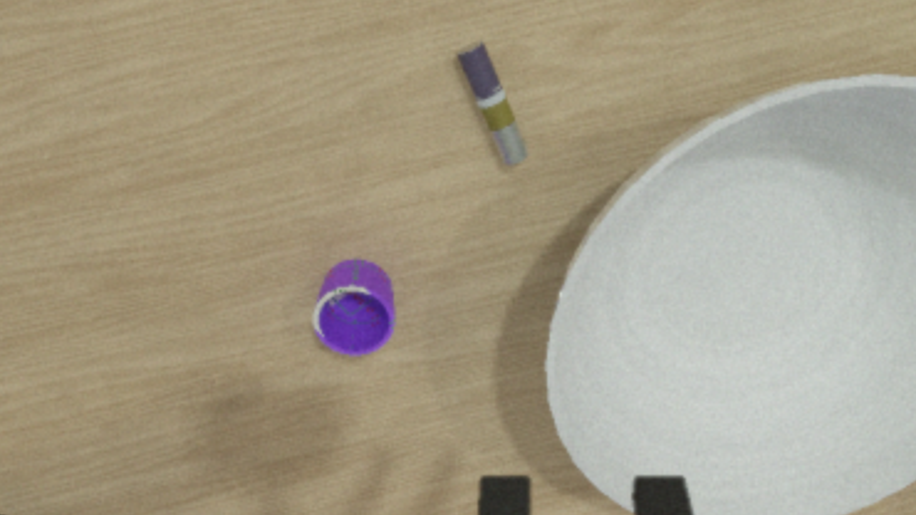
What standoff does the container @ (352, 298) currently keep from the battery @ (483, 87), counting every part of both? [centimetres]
7 centimetres
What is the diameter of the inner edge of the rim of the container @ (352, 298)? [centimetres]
3 centimetres
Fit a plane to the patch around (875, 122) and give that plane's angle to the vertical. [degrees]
37°
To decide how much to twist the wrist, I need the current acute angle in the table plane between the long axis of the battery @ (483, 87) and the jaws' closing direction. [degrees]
69°
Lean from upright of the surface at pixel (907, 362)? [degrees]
35°
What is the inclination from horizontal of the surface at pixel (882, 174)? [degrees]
42°
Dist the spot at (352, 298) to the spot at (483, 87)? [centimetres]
10 centimetres
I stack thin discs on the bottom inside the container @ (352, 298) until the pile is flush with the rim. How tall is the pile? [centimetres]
2 centimetres
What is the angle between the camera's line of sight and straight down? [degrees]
26°
